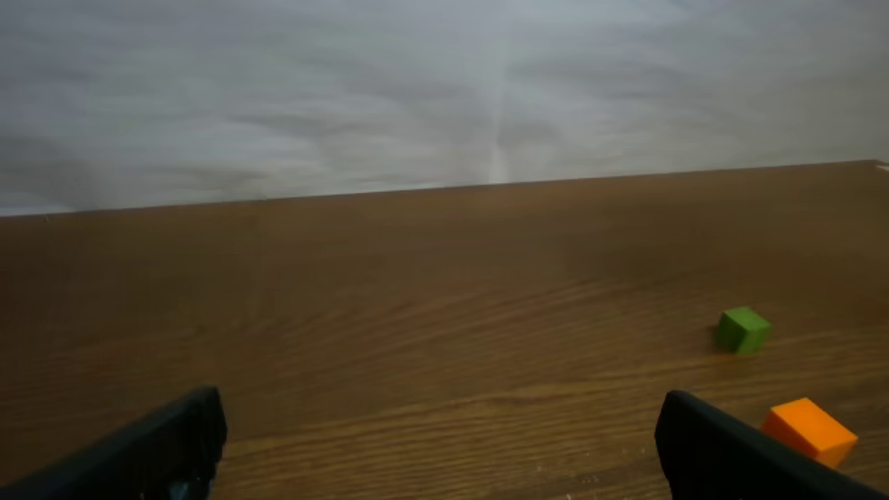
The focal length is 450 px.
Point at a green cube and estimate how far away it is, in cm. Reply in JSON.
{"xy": [745, 329], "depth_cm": 36.8}
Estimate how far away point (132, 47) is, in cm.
48.6
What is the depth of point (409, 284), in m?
0.449
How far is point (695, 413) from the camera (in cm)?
8.1
